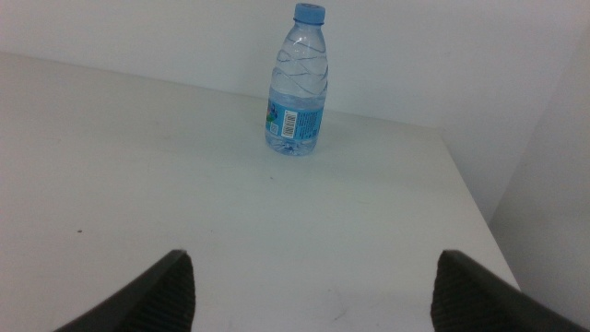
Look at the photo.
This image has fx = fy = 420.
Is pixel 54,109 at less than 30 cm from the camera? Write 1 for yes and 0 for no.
0
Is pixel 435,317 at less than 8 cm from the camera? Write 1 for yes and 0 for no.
0
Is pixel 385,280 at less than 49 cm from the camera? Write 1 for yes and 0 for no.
1
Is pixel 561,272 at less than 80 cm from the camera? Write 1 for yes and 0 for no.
1
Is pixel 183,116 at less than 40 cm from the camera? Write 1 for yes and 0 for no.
0
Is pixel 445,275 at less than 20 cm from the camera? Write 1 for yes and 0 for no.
1
